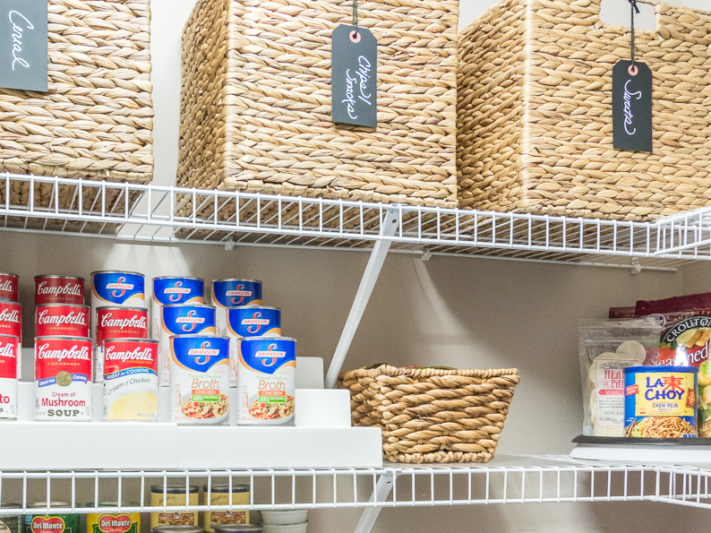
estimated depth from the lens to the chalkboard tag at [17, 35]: 1.252m
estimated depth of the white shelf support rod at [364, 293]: 1.486m
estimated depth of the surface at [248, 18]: 1.353m
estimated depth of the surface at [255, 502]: 1.557m
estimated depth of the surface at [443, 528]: 1.756m
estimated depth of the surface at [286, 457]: 1.393m
